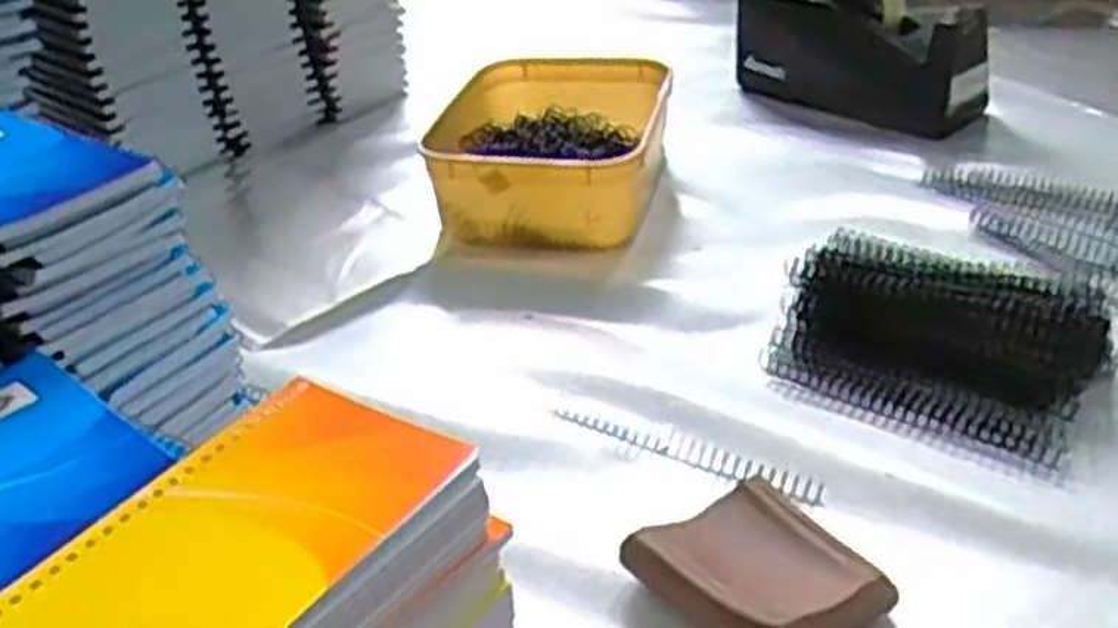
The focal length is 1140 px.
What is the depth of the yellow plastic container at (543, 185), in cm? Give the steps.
Opposite edges: (418, 150), (664, 150)
True span ≈ 18.1 cm
Span in the image = 664 - 418 = 246 px
Distance from the camera = focal length * true span / span in the image = 1140 * 18.1 / 246 = 83.9 cm
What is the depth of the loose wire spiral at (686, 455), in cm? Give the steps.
Opposite edges: (558, 407), (822, 499)
True span ≈ 14.0 cm
Span in the image = sqrt((822 - 558)^2 + (499 - 407)^2) = 280 px
Distance from the camera = focal length * true span / span in the image = 1140 * 14.0 / 280 = 57.0 cm
